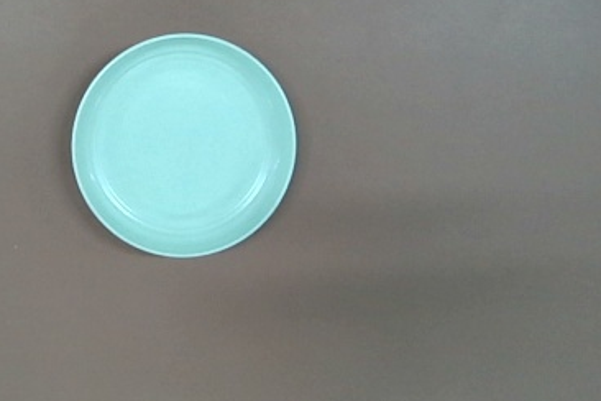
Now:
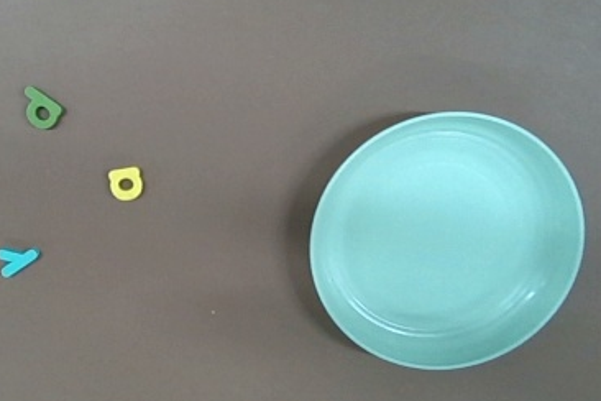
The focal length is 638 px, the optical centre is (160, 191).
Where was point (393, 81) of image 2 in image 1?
[117, 21]
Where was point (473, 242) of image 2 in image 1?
[214, 143]
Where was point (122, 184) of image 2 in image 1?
out of view
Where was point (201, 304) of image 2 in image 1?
[3, 242]
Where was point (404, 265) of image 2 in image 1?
[162, 174]
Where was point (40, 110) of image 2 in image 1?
out of view
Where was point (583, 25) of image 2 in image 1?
out of view
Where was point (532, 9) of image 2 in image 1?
out of view
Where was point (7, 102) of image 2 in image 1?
out of view
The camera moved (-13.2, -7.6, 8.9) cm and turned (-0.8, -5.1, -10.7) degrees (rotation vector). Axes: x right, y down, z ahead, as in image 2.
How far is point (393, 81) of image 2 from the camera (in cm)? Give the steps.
Same point in image 1: (117, 21)
Lens distortion: small
Corrected for the turn = (117, 21) rotated by (0.8, 5.1, 10.7) degrees = (207, 12)
Shift in x = 207 - 393 = -186 px
Pixels from centre = 207 - 160 = 47 px
Depth = (focal length * move right - pixels from centre * move ahead) / shift = (638 * (-13.2) - 47 * 8.9) / (-186) = (-8421.6 - 418.3) / (-186) = -8839.9 / (-186) = 47.5 cm
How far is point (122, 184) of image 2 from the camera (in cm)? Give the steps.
Same point in image 1: out of view, so can't triangulate
Depth ~ 50.0 cm
